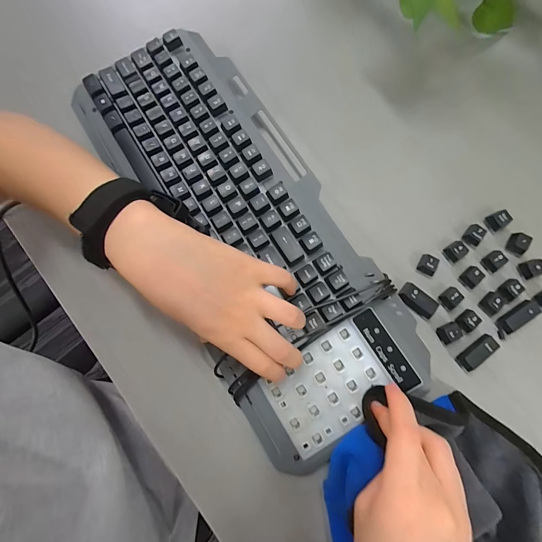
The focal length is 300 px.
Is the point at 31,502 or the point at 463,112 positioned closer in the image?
the point at 31,502

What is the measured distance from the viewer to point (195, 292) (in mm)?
195

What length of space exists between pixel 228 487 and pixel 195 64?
400 millimetres

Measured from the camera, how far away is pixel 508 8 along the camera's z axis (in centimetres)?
32.8

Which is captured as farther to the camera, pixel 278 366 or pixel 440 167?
pixel 440 167

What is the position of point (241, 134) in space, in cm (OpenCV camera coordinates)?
(-2.8, -13.1, 29.2)

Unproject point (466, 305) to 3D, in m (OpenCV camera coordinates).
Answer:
(0.182, 0.032, 0.284)

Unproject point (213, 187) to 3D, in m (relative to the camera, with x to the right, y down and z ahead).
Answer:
(-0.055, -0.079, 0.290)

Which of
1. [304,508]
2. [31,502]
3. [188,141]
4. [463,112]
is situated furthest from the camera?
[463,112]

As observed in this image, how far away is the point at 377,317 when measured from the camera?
0.261 metres

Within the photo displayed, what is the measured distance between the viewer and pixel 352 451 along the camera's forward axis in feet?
0.766

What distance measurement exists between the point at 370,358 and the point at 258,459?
12.7 centimetres

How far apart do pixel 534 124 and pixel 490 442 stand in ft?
1.126

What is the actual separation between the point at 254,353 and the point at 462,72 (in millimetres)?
368

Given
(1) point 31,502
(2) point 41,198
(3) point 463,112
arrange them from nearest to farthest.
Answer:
(1) point 31,502 → (2) point 41,198 → (3) point 463,112

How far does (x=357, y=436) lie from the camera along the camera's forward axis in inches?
9.45

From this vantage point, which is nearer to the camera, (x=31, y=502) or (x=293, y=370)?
(x=31, y=502)

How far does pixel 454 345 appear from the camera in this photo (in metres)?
0.277

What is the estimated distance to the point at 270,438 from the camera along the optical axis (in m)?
0.256

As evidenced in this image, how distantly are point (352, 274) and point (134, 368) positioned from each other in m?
0.220

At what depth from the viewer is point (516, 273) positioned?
28.8 cm

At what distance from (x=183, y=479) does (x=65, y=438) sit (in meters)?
0.108

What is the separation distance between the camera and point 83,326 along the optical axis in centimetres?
29.1
